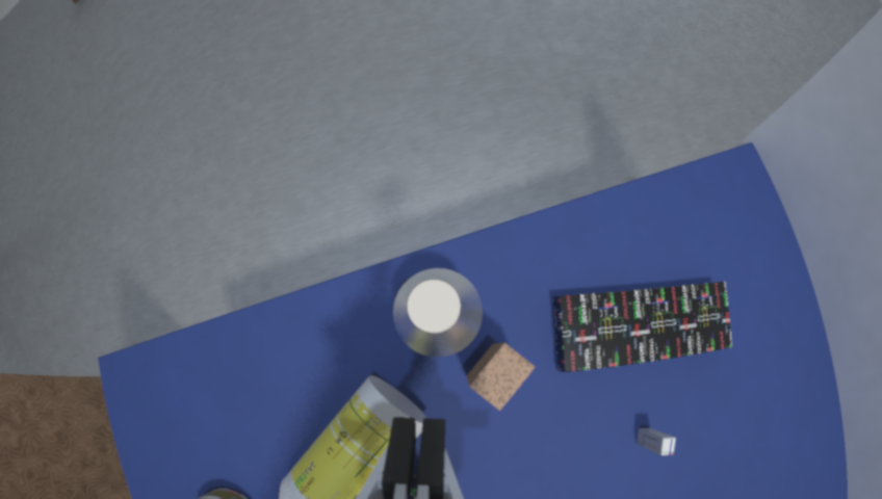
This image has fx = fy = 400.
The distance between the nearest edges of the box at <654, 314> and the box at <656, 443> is 6.5 centimeters.
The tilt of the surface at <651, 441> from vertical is 0°.
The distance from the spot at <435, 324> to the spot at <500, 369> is 6.2 centimeters.
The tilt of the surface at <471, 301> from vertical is 33°.
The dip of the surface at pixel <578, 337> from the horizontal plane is 0°.
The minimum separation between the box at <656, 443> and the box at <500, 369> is 14.0 centimeters.
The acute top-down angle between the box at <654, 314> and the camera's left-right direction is 2°.
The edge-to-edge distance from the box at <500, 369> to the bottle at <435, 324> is 1.7 centimeters.
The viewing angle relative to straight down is 14°.
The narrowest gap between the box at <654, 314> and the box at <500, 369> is 3.8 centimeters.
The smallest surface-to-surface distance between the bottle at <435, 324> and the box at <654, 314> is 7.1 centimeters.
